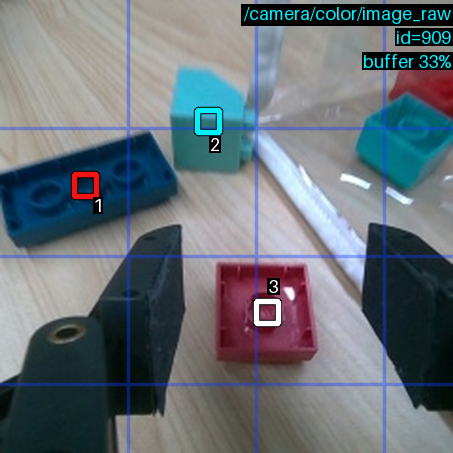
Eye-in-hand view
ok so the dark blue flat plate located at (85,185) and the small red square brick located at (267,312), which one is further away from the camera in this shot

The dark blue flat plate

